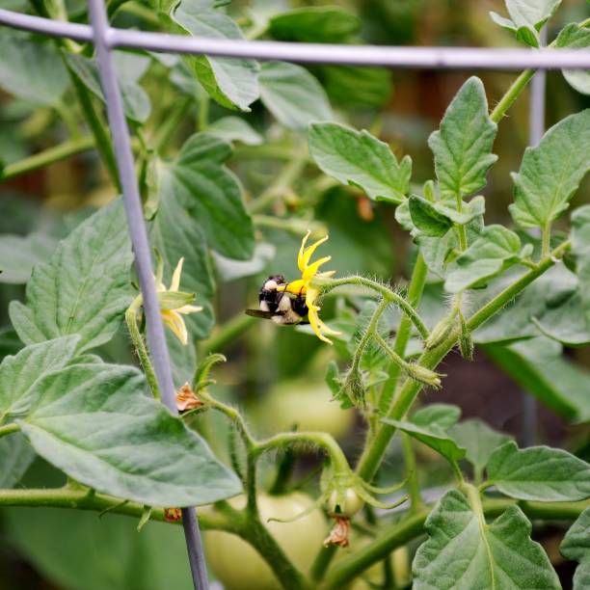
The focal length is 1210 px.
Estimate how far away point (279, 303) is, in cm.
28.1
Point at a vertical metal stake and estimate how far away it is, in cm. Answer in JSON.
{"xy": [532, 140], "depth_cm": 39.9}
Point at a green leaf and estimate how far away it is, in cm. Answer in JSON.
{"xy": [122, 439], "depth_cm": 26.0}
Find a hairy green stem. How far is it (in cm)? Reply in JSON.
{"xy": [416, 529], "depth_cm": 31.8}
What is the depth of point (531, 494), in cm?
29.9
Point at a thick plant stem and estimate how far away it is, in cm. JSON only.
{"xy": [434, 361], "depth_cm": 29.2}
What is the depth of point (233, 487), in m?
0.250
